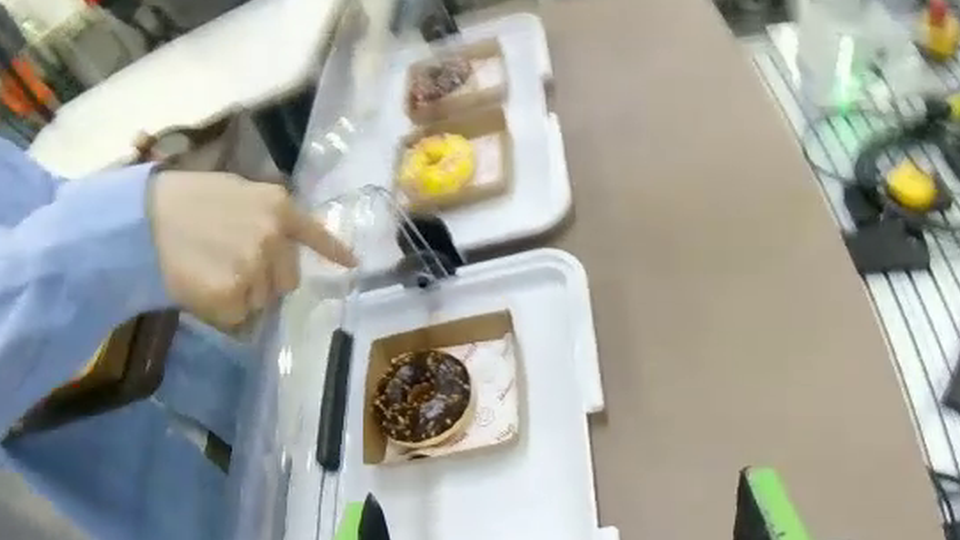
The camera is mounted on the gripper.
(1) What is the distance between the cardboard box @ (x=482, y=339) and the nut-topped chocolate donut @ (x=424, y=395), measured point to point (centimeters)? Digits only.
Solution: 8.1
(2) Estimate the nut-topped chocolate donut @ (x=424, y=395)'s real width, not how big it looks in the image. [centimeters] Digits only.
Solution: 9.1
